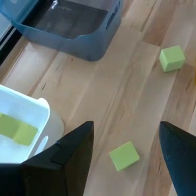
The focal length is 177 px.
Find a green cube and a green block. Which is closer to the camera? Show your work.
Green cube: pixel (172, 58), depth ≈ 28.7 cm
Green block: pixel (124, 156), depth ≈ 25.2 cm
Depths: 25.2 < 28.7
Closer: green block
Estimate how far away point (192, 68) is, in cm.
31.1
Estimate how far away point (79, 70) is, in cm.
32.7
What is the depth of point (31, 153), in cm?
20.5
